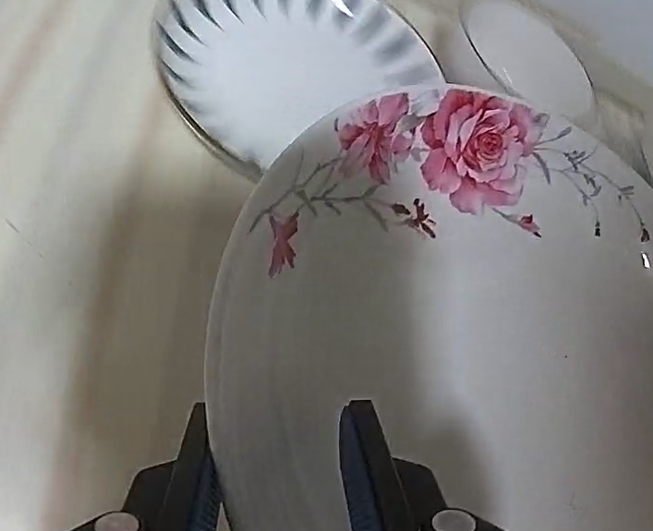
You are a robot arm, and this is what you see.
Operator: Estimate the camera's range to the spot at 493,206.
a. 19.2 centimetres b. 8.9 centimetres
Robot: a. 19.2 centimetres
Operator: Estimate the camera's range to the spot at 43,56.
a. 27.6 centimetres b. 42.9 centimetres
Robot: a. 27.6 centimetres
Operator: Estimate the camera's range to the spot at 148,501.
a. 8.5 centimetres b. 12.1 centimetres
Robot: a. 8.5 centimetres
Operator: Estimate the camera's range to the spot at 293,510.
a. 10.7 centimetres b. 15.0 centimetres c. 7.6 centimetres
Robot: a. 10.7 centimetres
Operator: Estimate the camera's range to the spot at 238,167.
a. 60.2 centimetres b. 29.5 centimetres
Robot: b. 29.5 centimetres
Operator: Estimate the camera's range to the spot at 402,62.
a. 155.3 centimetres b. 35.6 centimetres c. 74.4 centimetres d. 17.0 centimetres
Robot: b. 35.6 centimetres
